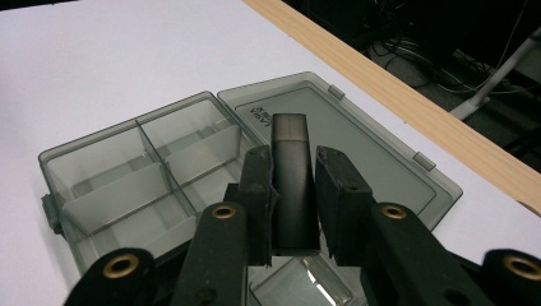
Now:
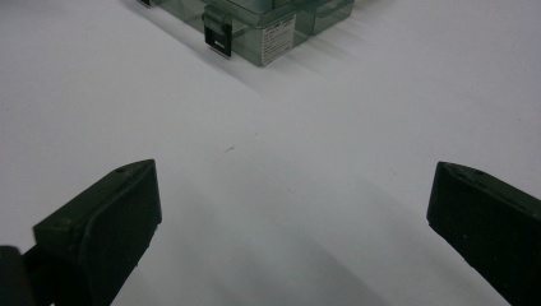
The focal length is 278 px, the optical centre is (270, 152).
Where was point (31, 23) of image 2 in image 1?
out of view
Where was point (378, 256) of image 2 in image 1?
out of view
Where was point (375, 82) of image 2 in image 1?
out of view
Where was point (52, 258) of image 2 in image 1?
on the gripper
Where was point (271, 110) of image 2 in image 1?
out of view
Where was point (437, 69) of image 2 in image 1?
out of view
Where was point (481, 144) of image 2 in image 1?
out of view
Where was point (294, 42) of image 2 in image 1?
out of view
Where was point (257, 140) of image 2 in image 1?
out of view
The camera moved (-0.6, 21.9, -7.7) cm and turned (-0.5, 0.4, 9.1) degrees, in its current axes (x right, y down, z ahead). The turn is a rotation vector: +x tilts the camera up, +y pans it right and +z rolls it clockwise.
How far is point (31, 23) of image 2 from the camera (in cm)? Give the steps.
Match in image 1: out of view, so can't triangulate
Depth ≈ 24.0 cm
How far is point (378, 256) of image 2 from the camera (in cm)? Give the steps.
Match in image 1: out of view, so can't triangulate
Depth ≈ 12.6 cm
